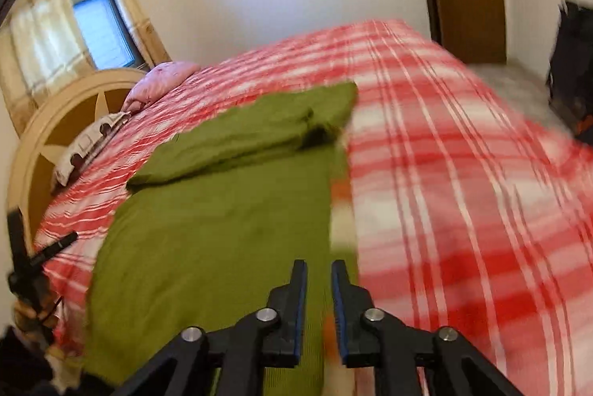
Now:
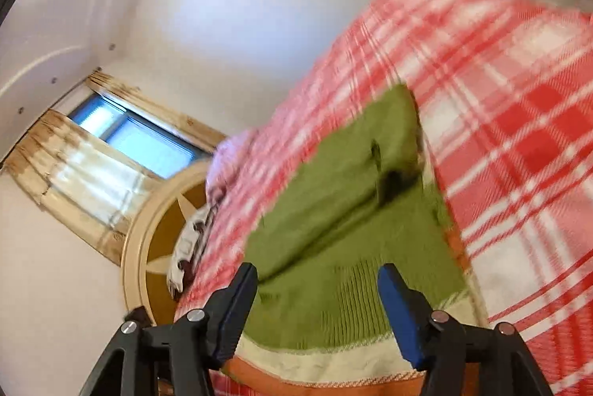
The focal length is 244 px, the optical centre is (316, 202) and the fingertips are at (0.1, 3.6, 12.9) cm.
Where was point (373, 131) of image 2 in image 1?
[313, 103]
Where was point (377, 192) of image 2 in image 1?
[299, 139]
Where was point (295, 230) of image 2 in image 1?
[213, 148]
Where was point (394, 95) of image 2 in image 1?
[343, 88]
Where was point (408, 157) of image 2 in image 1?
[334, 127]
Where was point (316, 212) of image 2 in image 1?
[237, 141]
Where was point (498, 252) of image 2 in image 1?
[375, 201]
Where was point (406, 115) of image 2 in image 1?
[346, 104]
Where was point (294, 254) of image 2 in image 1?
[203, 167]
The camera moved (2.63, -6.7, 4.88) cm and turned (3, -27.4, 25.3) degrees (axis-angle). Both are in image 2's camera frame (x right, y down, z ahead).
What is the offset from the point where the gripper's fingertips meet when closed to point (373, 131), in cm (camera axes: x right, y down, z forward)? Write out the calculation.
Same point in image 1: (313, 103)
Lens distortion: small
Without the rotation = (313, 103) rotated by (-3, 27.4, -25.3) degrees = (389, 96)
Disparity in y = 96 - 131 = -35 px
Pixels from centre = 96 - 202 = -106 px
Depth = (focal length · move down - pixels from centre · move ahead) / disparity = (244 · (-6.7) - (-106) · 4.88) / (-35) = (-1634.8 - (-517.28)) / (-35) = -1117.52 / (-35) = 31.9 cm
Right of the camera ≈ 7.8 cm
Down from the camera ≈ -9.9 cm
Offset = (right, down, depth) - fingertips = (7.8, -9.9, 31.9) - (0.1, 3.6, 12.9) = (7.7, -13.5, 19.0) cm
Would the fingertips close on that exact spot? no
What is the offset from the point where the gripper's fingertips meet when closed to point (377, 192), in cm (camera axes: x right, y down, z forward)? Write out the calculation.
Same point in image 1: (299, 139)
Lens distortion: small
Without the rotation = (299, 139) rotated by (-3, 27.4, -25.3) degrees = (392, 136)
Disparity in y = 136 - 192 = -56 px
Pixels from centre = 136 - 202 = -66 px
Depth = (focal length · move down - pixels from centre · move ahead) / disparity = (244 · (-6.7) - (-66) · 4.88) / (-56) = (-1634.8 - (-322.08)) / (-56) = -1312.72 / (-56) = 23.4 cm
Right of the camera = (x - centre x) · depth / focal length = (377 - 316) · 23.4 / 244 = 5.8 cm
Down from the camera = (y - centre y) · depth / focal length = (192 - 202) · 23.4 / 244 = -1.0 cm
Offset = (right, down, depth) - fingertips = (5.8, -1.0, 23.4) - (0.1, 3.6, 12.9) = (5.7, -4.6, 10.5) cm
Would the fingertips close on that exact spot? no
